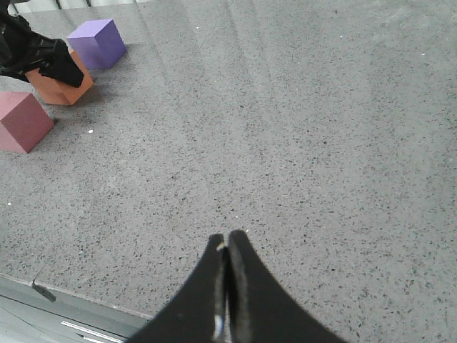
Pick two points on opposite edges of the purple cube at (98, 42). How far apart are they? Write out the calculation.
Actual span ≈ 8.6 cm
Edges: (84, 22), (114, 64)
Span in pixels = √((114 - 84)² + (64 - 22)²) = 52 px
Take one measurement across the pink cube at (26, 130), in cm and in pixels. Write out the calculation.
Actual span ≈ 8.0 cm
Edges: (26, 92), (26, 152)
Span in pixels = 152 - 92 = 60 px
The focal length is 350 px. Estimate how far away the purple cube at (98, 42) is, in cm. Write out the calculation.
Depth = focal length × actual span / span in pixels = 350 × 8.6 / 52 = 57.9 cm
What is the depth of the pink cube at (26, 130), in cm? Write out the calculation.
Depth = focal length × actual span / span in pixels = 350 × 8.0 / 60 = 46.7 cm
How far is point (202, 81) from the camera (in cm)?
51.6
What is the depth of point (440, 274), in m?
0.259
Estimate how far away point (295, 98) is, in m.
0.440
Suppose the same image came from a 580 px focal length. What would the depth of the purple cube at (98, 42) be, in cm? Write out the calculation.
Depth = focal length × actual span / span in pixels = 580 × 8.6 / 52 = 95.9 cm
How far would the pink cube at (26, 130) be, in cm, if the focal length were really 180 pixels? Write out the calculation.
Depth = focal length × actual span / span in pixels = 180 × 8.0 / 60 = 24.0 cm
